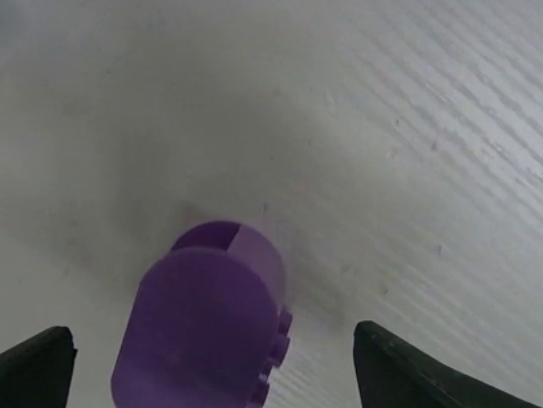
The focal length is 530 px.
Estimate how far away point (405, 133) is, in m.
0.14
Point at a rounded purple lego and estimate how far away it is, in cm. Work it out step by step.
Location: (203, 344)
Opposite edges: (130, 314), (281, 360)
Apparent size = sqrt((281 - 130)^2 + (360 - 314)^2) = 158 px
Physical size: about 4.2 cm
Distance from the camera = focal length * physical size / apparent size = 530 * 4.2 / 158 = 14.1 cm
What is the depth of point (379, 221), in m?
0.15
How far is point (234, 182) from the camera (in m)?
0.15
